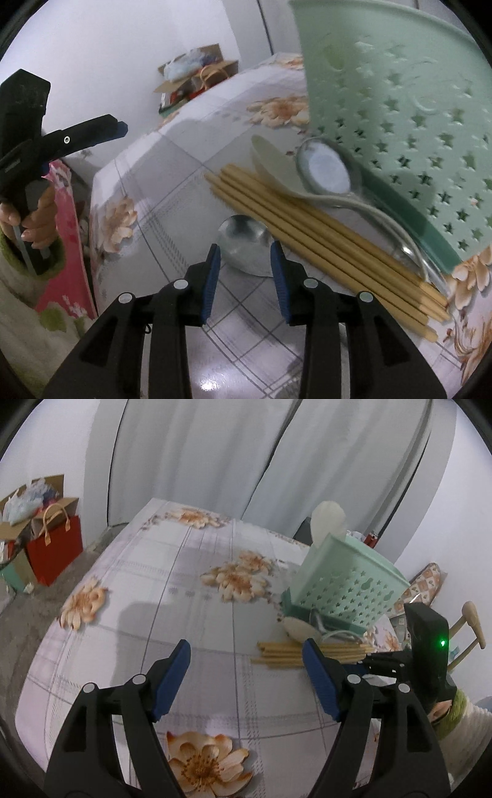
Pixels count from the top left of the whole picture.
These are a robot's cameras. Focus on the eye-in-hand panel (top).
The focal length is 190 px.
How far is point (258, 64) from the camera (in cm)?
38.8
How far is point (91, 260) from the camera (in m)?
0.178
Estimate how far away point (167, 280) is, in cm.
13.9
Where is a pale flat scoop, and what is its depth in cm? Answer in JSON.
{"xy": [270, 166], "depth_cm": 13.6}
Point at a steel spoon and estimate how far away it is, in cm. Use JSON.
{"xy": [246, 242], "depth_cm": 13.0}
